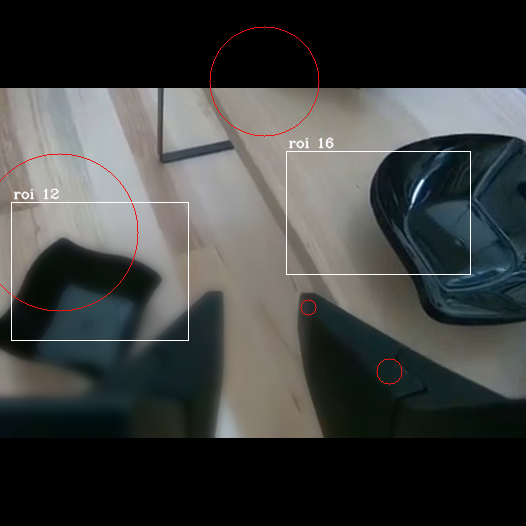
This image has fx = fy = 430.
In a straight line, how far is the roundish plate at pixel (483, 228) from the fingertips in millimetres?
120 mm
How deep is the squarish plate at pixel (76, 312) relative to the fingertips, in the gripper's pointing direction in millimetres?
176 mm
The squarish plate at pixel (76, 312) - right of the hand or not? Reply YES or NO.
NO
